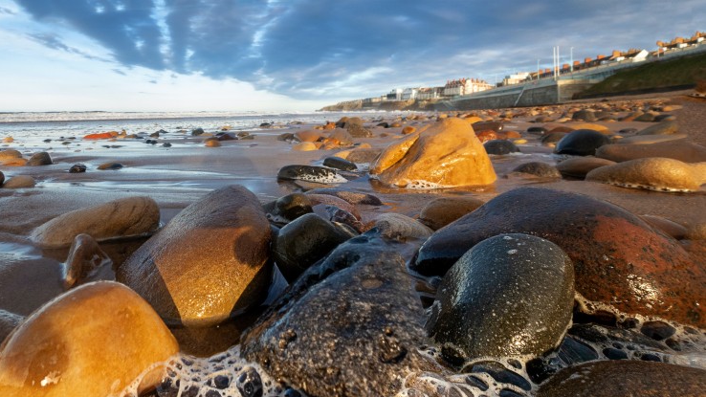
40 cm: is the black rock @ column 342, row 328 wider than that?
no
Please report the distance between the lens and the beach stone @ column 77, row 354. Measure in cm.
Its depth is about 41.6 cm.
